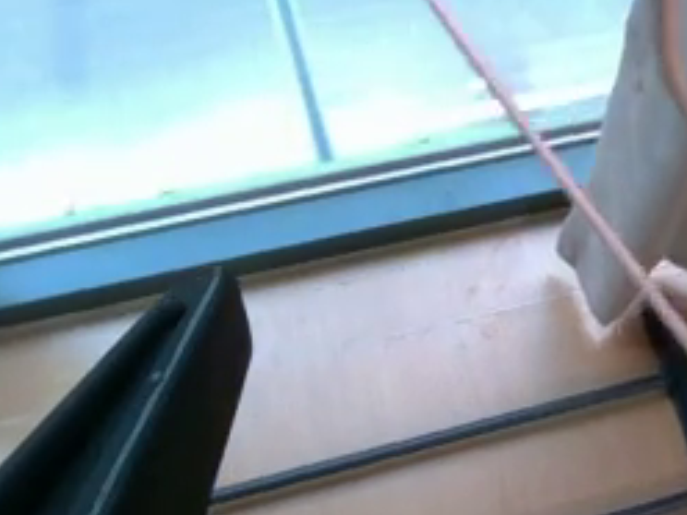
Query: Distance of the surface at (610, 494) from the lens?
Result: 1102 mm
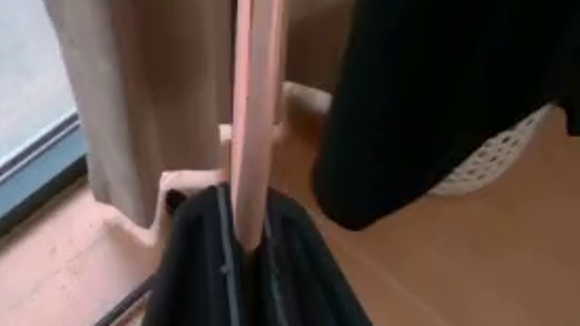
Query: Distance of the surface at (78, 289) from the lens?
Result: 1226 mm
